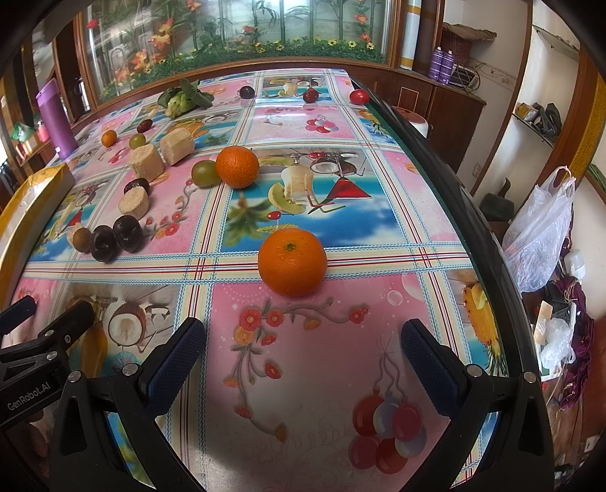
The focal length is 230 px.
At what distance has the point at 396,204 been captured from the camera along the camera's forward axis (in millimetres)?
169

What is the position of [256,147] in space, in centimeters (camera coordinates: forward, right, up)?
(21.9, -4.5, 10.8)

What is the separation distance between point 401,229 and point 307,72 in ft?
1.408

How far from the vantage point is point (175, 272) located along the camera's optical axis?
5.20 inches

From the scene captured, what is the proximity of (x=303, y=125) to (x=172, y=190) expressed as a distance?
0.567 feet

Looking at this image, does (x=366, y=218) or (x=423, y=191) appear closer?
(x=366, y=218)

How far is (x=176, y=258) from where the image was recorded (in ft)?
0.454

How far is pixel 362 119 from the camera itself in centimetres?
27.7

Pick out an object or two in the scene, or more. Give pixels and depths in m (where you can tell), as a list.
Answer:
- green fruit (205, 173): 0.168 m
- orange (292, 262): 0.106 m
- white plastic bag (542, 235)

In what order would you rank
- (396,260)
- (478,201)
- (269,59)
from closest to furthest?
(396,260)
(269,59)
(478,201)

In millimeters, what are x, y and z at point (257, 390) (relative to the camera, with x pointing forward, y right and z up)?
(94, -20, -64)

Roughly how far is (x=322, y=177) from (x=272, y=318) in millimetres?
124

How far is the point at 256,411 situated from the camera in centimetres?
8.7

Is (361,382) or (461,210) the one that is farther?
(461,210)

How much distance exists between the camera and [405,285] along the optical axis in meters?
0.127

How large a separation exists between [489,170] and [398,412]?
1219 millimetres

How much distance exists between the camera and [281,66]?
879mm

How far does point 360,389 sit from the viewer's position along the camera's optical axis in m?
0.094
